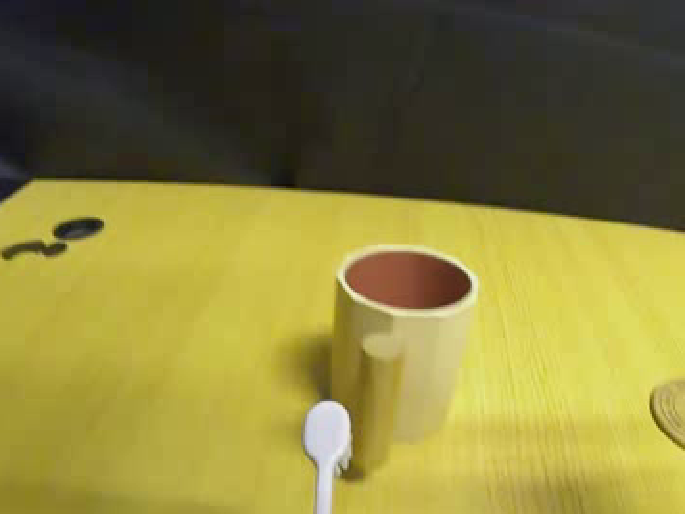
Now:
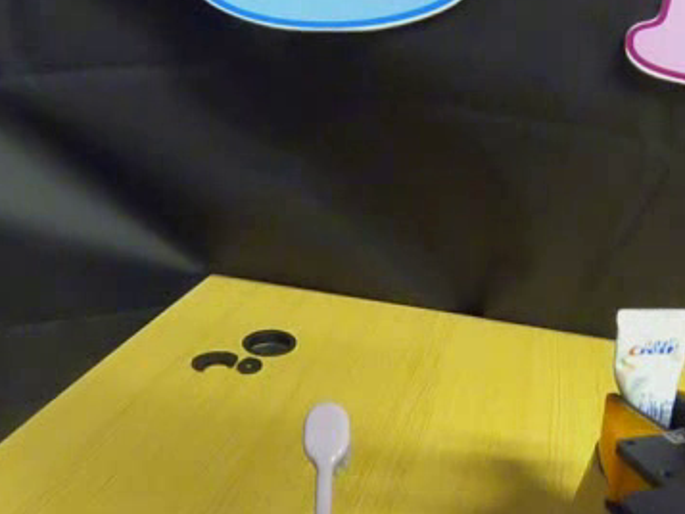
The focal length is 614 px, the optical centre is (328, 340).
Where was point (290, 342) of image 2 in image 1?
[99, 226]
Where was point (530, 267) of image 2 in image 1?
[330, 134]
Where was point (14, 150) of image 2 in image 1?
out of view
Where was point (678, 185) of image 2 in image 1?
[460, 38]
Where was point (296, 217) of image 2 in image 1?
[95, 111]
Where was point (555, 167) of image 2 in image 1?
[332, 33]
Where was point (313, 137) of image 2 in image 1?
[101, 32]
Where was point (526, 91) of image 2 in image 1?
out of view
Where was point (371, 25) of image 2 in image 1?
out of view
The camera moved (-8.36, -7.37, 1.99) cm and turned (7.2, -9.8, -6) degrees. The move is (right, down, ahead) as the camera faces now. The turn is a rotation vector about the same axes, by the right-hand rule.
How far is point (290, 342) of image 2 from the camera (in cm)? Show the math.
Match in image 1: (99, 226)
Lens distortion: too large to triangulate
Estimated depth ~ 60.3 cm
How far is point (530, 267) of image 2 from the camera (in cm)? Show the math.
Match in image 1: (330, 134)
Lens distortion: too large to triangulate
Estimated depth ~ 58.9 cm
